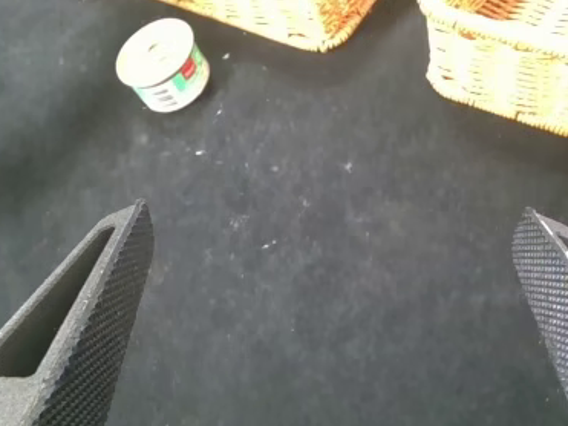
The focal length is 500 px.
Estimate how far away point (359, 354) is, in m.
0.281
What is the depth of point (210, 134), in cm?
38.2
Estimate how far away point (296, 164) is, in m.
0.345
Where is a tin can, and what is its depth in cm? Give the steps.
Position in the image: (161, 63)
Endpoints: (142, 28), (182, 108)
Apparent size = √((182 − 142)² + (108 − 28)²) = 89 px
True size ≈ 7.2 cm
Distance from the camera = focal length × true size ÷ apparent size = 500 × 7.2 ÷ 89 = 40.4 cm
